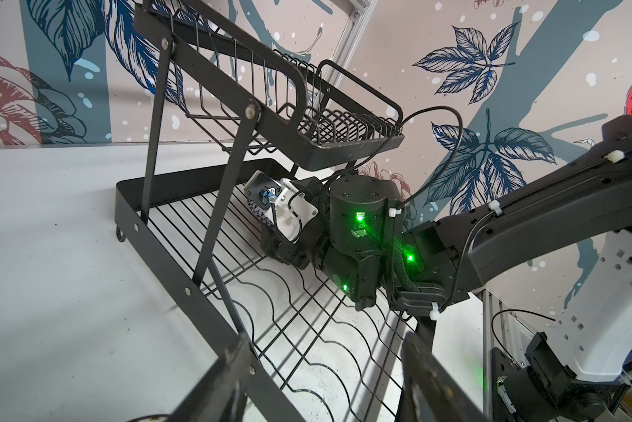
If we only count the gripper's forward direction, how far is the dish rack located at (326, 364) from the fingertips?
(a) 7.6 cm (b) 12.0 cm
b
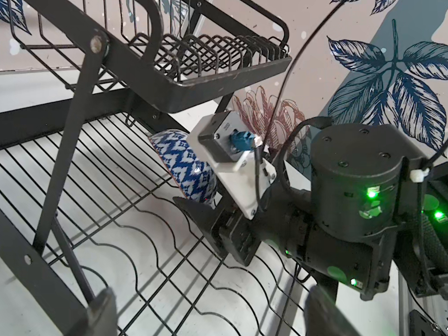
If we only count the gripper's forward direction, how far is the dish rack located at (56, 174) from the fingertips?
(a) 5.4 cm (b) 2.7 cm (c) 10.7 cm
c
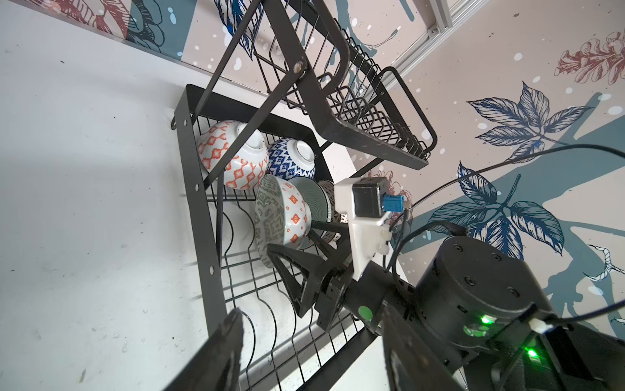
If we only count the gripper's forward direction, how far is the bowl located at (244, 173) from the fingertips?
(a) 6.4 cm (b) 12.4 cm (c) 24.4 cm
c
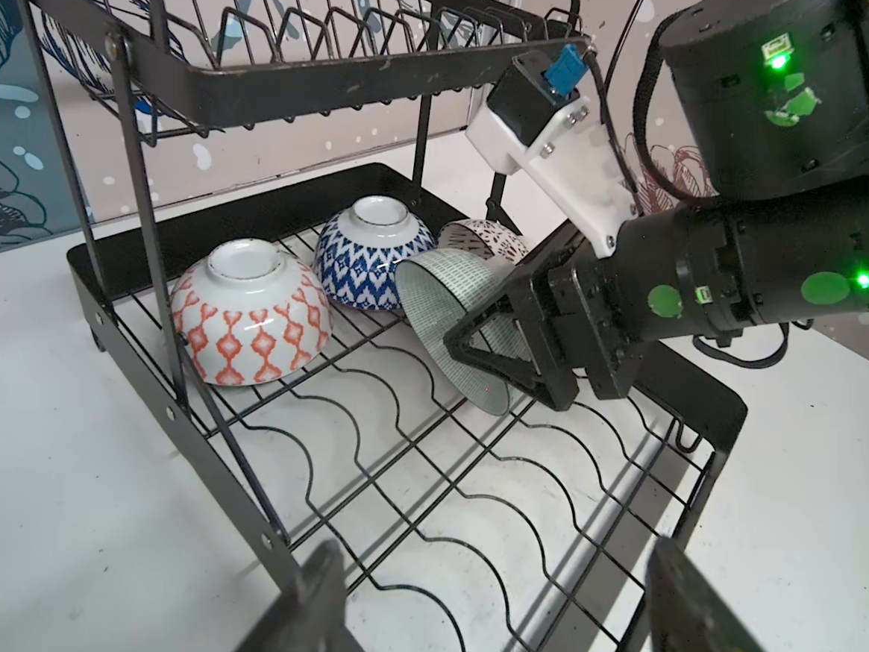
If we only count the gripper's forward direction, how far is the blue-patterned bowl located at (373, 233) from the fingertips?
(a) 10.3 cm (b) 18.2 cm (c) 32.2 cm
c
